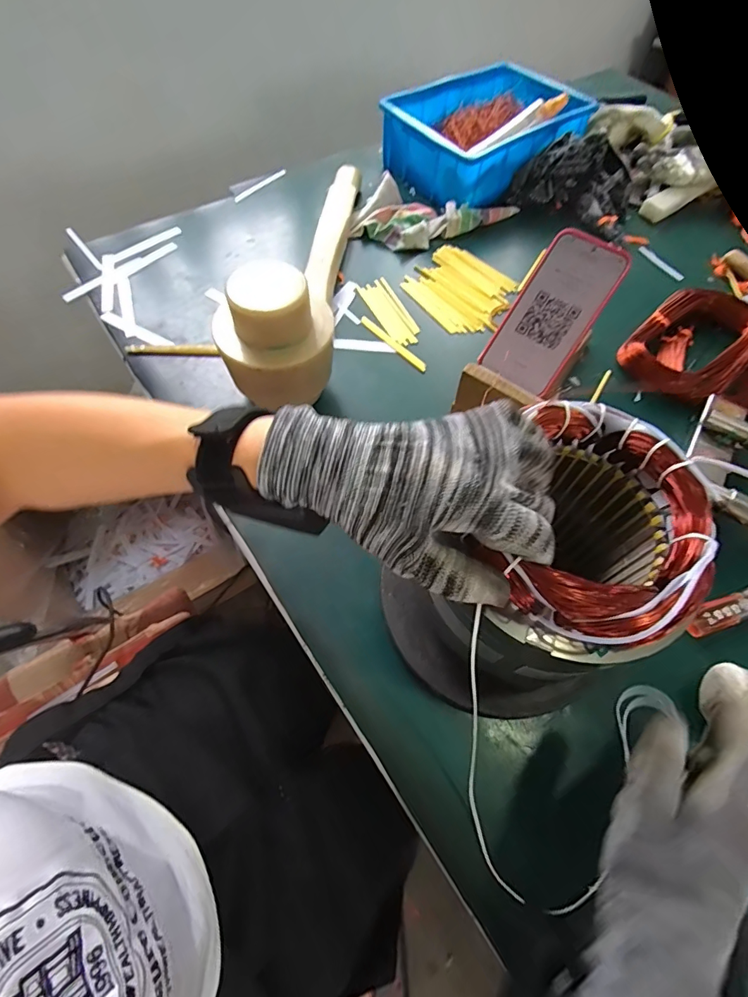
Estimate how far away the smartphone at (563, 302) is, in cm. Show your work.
Edges: (600, 240), (510, 383)
Physical size across the view: about 17.8 cm
Apparent size = sqrt((600 - 510)^2 + (383 - 240)^2) = 169 px
Focal length: about 440 px
Depth = focal length * physical size / apparent size = 440 * 17.8 / 169 = 46.3 cm
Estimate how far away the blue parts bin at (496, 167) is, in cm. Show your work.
Edges: (382, 163), (598, 106)
Physical size across the view: about 35.9 cm
Apparent size = sqrt((598 - 382)^2 + (163 - 106)^2) = 223 px
Depth = focal length * physical size / apparent size = 440 * 35.9 / 223 = 70.8 cm
